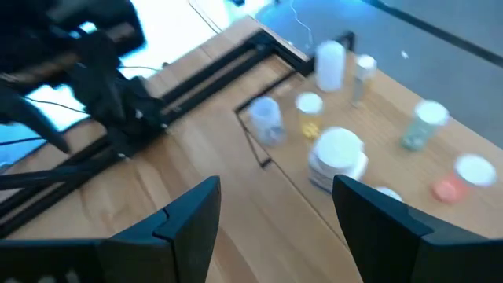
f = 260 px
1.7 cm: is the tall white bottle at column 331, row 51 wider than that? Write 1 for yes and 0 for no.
1
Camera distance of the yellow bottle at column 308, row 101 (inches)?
10.9 in
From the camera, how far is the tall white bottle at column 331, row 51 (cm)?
30.8 cm
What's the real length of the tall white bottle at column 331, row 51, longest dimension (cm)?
6.6 cm
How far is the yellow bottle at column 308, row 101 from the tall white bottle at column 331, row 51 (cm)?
8.1 cm
